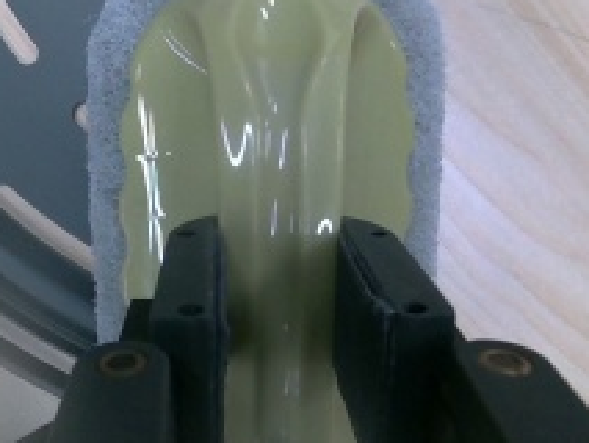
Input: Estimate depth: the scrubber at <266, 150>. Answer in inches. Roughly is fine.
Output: Approx. 4in.
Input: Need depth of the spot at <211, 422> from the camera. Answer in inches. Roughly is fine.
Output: Approx. 3in.
